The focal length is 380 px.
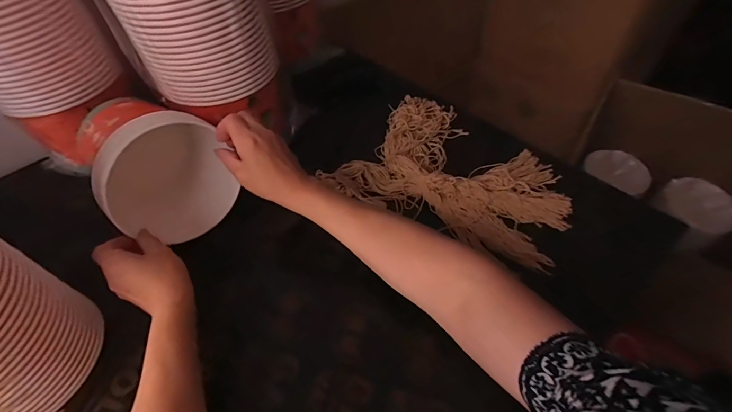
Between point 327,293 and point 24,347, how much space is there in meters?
0.296

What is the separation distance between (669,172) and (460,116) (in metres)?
0.785

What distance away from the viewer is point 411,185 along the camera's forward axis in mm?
534

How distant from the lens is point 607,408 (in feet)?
0.754

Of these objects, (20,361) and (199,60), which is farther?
(199,60)

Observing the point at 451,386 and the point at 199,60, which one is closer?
the point at 451,386

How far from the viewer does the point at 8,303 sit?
358 millimetres

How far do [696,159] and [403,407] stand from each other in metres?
1.051

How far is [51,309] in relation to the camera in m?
0.395

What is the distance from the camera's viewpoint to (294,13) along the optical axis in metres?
0.697

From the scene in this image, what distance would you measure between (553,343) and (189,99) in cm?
48.7

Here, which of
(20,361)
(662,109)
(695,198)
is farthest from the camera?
(695,198)

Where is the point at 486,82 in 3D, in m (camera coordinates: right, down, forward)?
(0.407, -0.417, 1.277)

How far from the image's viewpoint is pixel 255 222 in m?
0.540

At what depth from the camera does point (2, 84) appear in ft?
1.516

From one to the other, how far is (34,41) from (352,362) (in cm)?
52.1

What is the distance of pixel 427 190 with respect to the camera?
1.717 feet

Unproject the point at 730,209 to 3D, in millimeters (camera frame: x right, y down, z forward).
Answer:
(936, 9, 973)

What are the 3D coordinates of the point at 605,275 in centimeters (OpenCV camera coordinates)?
(42.3, 12.2, 66.9)

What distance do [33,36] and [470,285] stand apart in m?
0.559

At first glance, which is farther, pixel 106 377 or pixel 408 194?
pixel 408 194

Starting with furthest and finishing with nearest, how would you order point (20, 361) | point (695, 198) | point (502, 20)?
point (502, 20) > point (695, 198) > point (20, 361)

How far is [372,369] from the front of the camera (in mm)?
404
